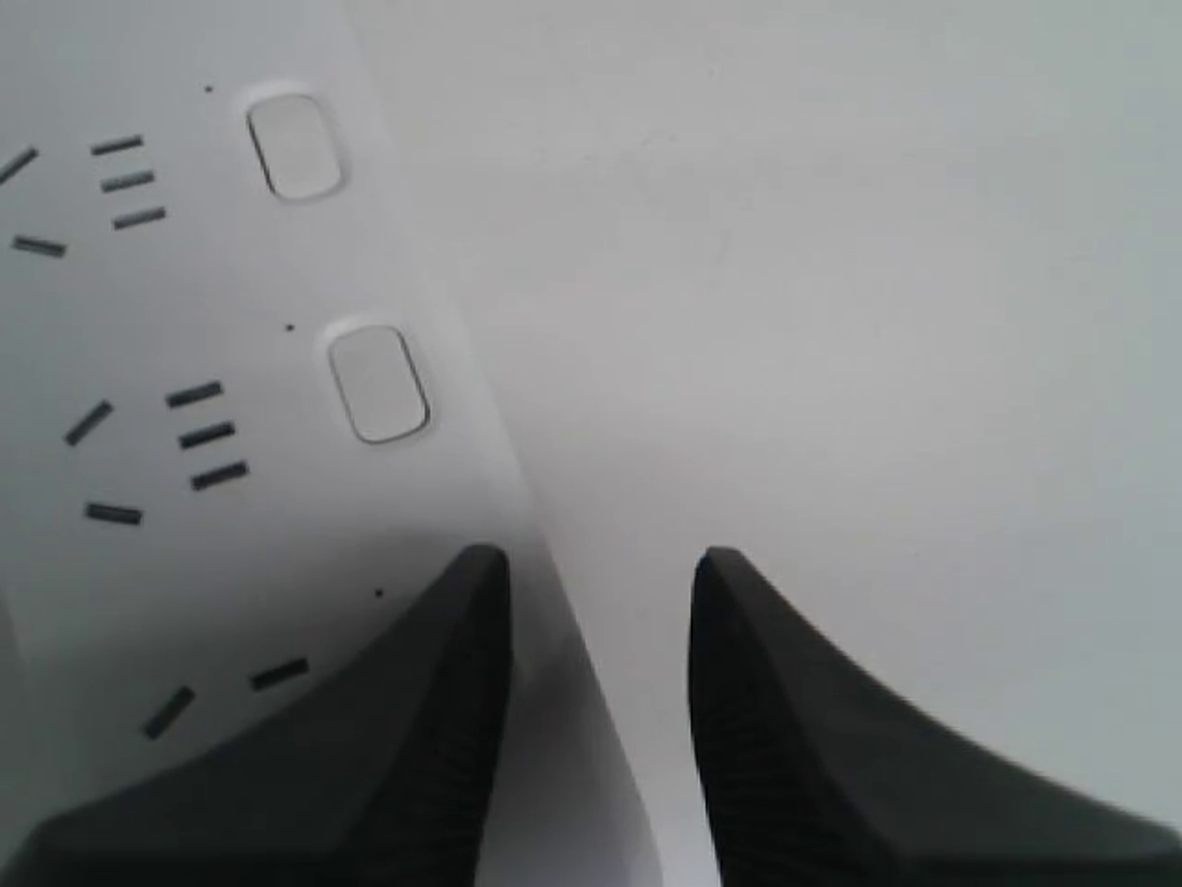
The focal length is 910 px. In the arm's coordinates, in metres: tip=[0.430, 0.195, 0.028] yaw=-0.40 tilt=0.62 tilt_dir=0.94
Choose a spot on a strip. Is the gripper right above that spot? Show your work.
Strip: pixel (93, 420)
Where the gripper would land: (586, 661)
Error right in the image ≈ -0.069 m
Error up in the image ≈ 0.032 m
Image right, in the arm's axes = (cos(yaw), sin(yaw)) = (cos(-0.40), sin(-0.40)) = (0.921, -0.389)
Image up, in the arm's axes = (-sin(yaw), cos(yaw)) = (0.389, 0.921)
Move = error right · image right + error up · image up = -0.069 · (0.921, -0.389) + 0.032 · (0.389, 0.921) = (-0.051, 0.056) m
New position = tip + move = (0.430, 0.195) + (-0.051, 0.056) = (0.379, 0.251) m
Distance to move = √((-0.051)² + 0.056²) = 0.076 m
Lined up (within 0.02 m)? 0.076 ≥ 0.02, so no
